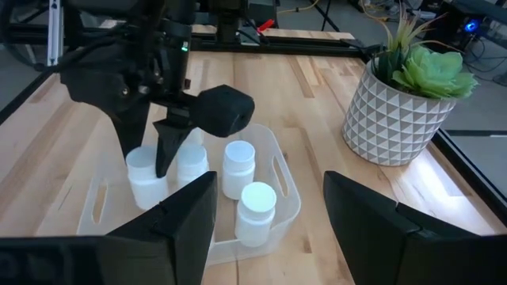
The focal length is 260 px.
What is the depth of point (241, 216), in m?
0.261
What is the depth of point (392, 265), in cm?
6.7
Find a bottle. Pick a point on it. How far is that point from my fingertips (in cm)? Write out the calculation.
Where the fingertips would meet: pixel (277, 184), depth ≈ 10.9 cm
Bottle: pixel (238, 173), depth ≈ 29.8 cm
Forward = object depth − fingertip depth = 29.8 − 10.9 = 18.9 cm
Right of the fingertips ≈ -2.6 cm
Down from the fingertips ≈ 1.9 cm
Distance = √(forward² + right² + down²) = √(18.9² + (-2.6)² + 1.9²) = 19.2 cm
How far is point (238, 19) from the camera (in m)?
0.627
